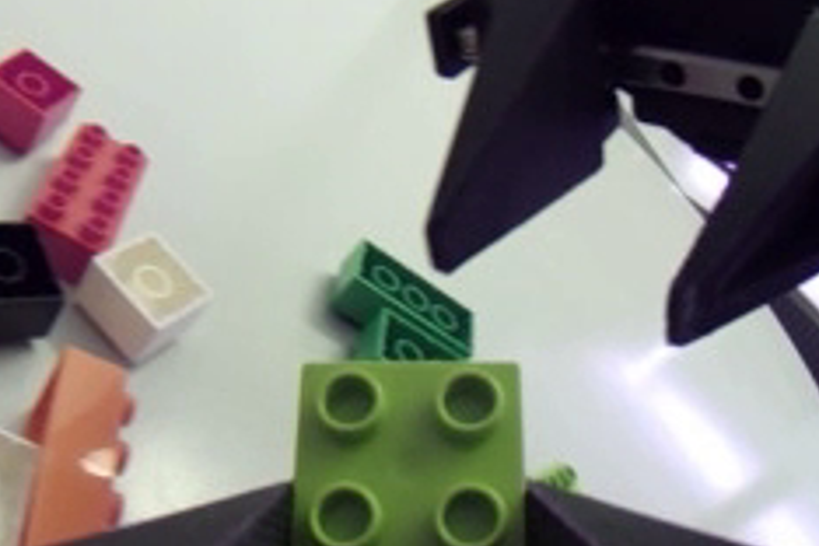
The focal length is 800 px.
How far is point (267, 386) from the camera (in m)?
0.285
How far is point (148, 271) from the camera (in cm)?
25.3
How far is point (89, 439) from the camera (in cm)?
18.5
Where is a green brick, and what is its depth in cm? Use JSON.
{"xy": [411, 425], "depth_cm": 11.0}
